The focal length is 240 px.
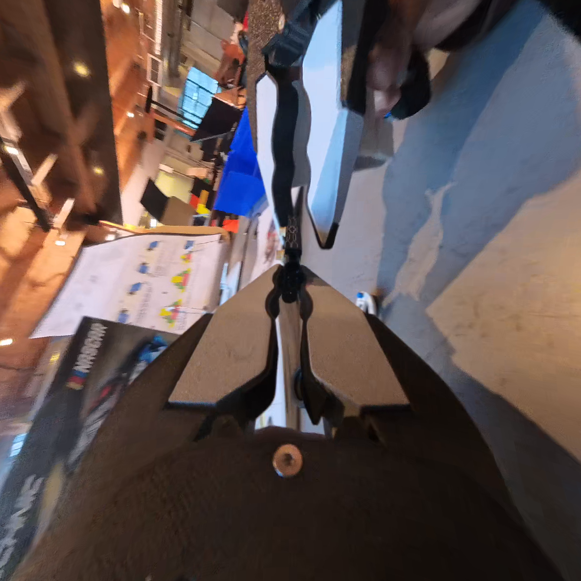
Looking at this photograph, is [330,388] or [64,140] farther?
[64,140]

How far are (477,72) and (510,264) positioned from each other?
14.6cm

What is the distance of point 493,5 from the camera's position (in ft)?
0.480

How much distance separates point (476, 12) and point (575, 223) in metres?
0.141

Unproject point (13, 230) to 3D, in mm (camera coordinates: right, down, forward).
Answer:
(-4723, -1020, 4160)

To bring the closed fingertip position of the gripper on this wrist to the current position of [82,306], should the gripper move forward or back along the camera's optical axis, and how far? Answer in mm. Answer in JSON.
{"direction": "forward", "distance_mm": 436}

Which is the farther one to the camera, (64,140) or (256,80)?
(64,140)

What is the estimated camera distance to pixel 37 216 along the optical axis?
399.1 cm

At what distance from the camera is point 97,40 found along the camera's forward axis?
3349 millimetres

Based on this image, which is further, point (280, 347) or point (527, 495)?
point (280, 347)

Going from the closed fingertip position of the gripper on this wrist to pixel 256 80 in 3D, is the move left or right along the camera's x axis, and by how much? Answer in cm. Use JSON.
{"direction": "left", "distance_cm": 2.1}

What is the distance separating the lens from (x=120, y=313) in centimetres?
55.0

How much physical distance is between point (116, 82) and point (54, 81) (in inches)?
65.08

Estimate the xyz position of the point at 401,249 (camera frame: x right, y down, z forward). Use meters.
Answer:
(0.085, -0.031, 0.186)

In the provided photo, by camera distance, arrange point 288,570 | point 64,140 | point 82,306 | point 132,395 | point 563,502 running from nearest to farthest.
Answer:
1. point 288,570
2. point 132,395
3. point 563,502
4. point 82,306
5. point 64,140

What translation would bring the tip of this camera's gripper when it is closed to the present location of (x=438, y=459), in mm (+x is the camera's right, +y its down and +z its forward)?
(33, 52, -99)

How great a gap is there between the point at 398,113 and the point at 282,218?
0.380 feet

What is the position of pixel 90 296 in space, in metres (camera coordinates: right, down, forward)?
(-0.492, 0.014, 0.600)

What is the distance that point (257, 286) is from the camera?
0.111m

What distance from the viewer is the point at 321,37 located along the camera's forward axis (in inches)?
4.29

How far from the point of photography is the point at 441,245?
158mm

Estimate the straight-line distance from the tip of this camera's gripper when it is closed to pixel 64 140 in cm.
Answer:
646.2

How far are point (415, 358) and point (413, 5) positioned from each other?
173 mm

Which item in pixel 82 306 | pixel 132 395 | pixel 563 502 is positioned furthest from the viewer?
pixel 82 306

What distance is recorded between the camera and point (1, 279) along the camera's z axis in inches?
165.39

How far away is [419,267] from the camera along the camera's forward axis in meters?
0.169

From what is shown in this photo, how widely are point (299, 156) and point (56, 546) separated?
18.7 centimetres
